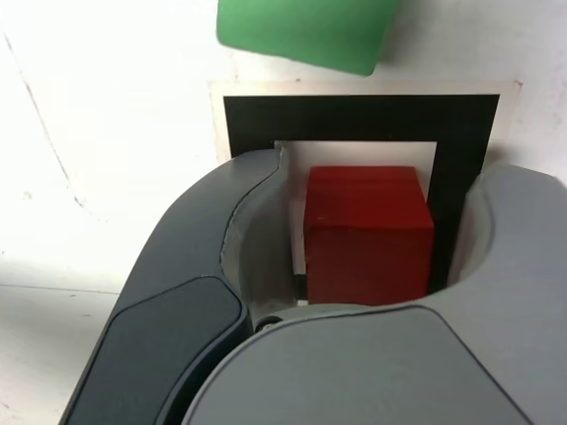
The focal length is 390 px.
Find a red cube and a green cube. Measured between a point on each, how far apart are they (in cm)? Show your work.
Red cube: at (369, 237), depth ≈ 12.0 cm
Green cube: at (311, 5), depth ≈ 8.8 cm
Difference in the image plane ≈ 6.1 cm
Depth difference = 12.0 - 8.8 = 3.2 cm
Total distance = √(difference in the image plane² + depth difference²) = √(6.1² + 3.2²) = 6.9 cm
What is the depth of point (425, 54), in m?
0.128
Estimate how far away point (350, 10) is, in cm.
8.7
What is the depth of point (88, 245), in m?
0.194
